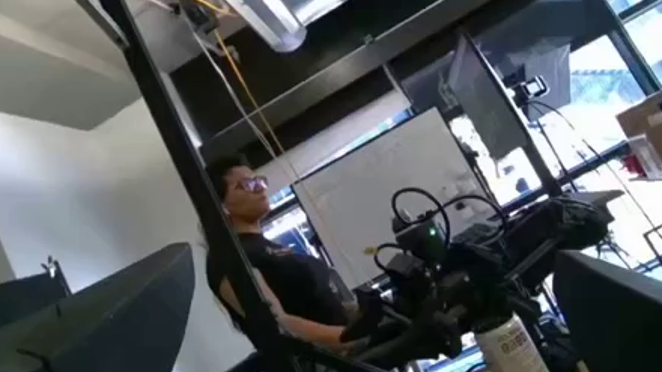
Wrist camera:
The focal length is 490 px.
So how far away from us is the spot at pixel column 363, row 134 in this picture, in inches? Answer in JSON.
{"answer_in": 130.9}
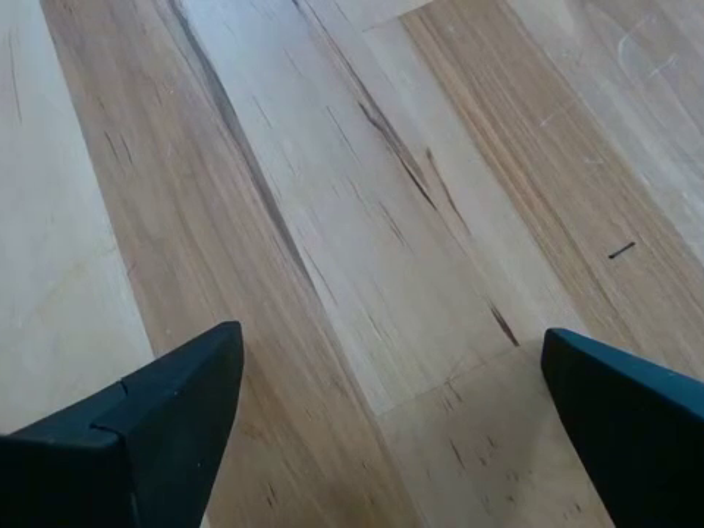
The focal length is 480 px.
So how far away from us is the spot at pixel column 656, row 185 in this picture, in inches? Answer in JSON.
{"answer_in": 4.8}
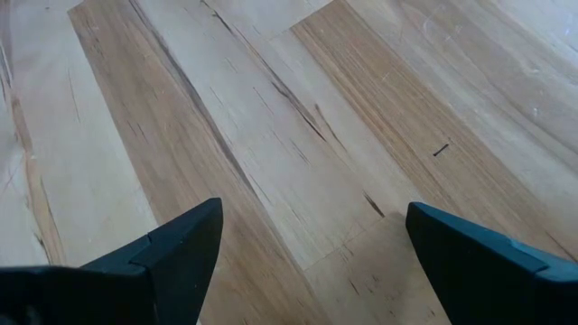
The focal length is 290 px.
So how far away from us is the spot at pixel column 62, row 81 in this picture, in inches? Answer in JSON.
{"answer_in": 6.4}
